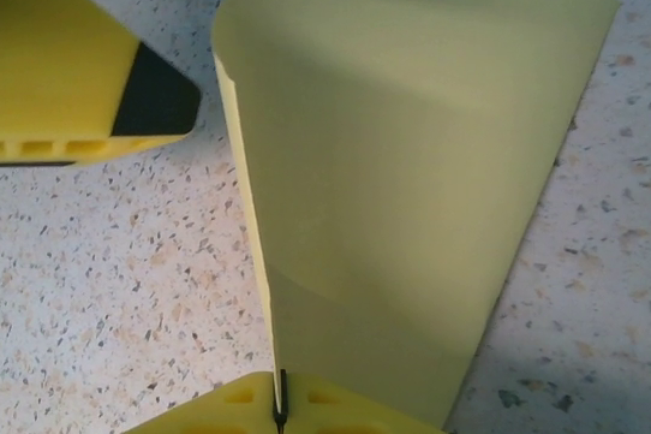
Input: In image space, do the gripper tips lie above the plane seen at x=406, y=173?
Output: no
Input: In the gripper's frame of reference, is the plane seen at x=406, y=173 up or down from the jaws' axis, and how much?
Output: 3.0 centimeters up
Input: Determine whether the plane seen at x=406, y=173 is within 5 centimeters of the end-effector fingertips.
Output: no
